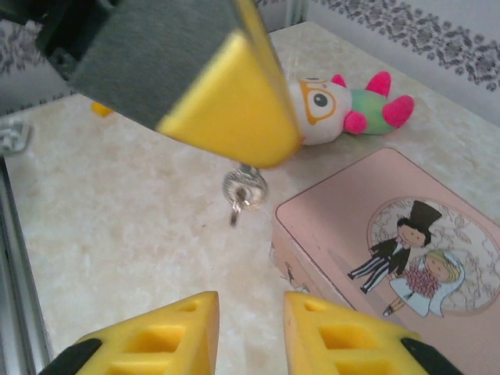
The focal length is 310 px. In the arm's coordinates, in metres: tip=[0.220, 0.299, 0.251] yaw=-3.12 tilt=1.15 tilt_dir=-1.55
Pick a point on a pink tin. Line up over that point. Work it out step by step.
Pink tin: pixel (367, 235)
Where the gripper would land: below the image
Error right in the image ≈ 0.110 m
Error up in the image ≈ 0.120 m
Image right, in the arm's axes = (cos(yaw), sin(yaw)) = (cos(-3.12), sin(-3.12)) = (-1.000, -0.022)
Image up, in the arm's axes = (-sin(yaw), cos(yaw)) = (0.022, -1.000)
Move = error right × image right + error up × image up = 0.110 × (-1.000, -0.022) + 0.120 × (0.022, -1.000) = (-0.107, -0.122) m
New position = tip + move = (0.220, 0.299) + (-0.107, -0.122) = (0.113, 0.177) m
Distance to move = √((-0.107)² + (-0.122)²) = 0.162 m
Lined up already (within 0.02 m)? 0.162 ≥ 0.02, so no
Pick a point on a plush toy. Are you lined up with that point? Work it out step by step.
Plush toy: pixel (336, 105)
Where the gripper would land: below the image
Error right in the image ≈ 0.122 m
Error up in the image ≈ 0.339 m
Image right, in the arm's axes = (cos(yaw), sin(yaw)) = (cos(-3.12), sin(-3.12)) = (-1.000, -0.022)
Image up, in the arm's axes = (-sin(yaw), cos(yaw)) = (0.022, -1.000)
Move = error right × image right + error up × image up = 0.122 × (-1.000, -0.022) + 0.339 × (0.022, -1.000) = (-0.115, -0.342) m
New position = tip + move = (0.220, 0.299) + (-0.115, -0.342) = (0.105, -0.043) m
Distance to move = √((-0.115)² + (-0.342)²) = 0.361 m
Lined up (within 0.02 m)? 0.361 ≥ 0.02, so no
